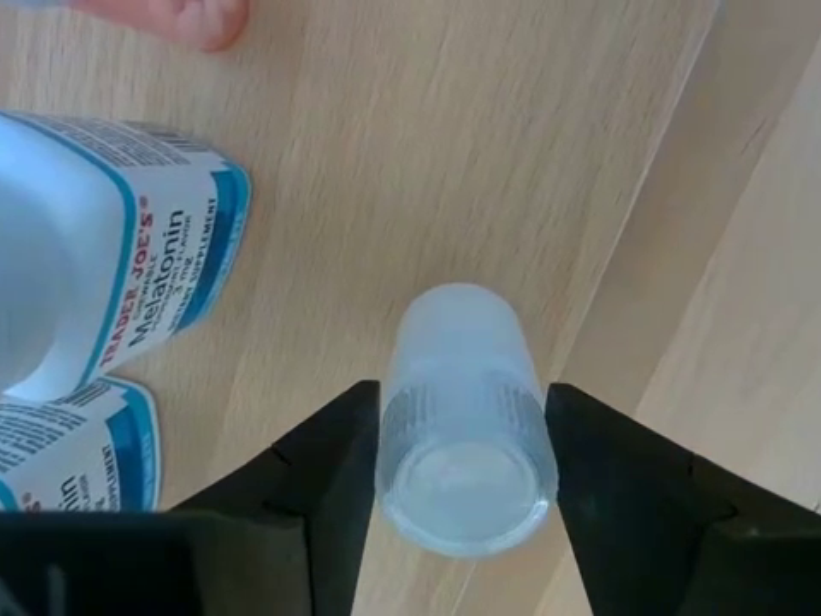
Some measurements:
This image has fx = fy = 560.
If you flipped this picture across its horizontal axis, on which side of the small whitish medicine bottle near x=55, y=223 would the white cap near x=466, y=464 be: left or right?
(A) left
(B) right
(B) right
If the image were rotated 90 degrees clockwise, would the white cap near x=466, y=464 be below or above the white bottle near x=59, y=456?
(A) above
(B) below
(B) below
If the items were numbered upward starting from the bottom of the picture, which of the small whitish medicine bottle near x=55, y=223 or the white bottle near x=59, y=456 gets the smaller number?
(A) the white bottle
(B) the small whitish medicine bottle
(A) the white bottle
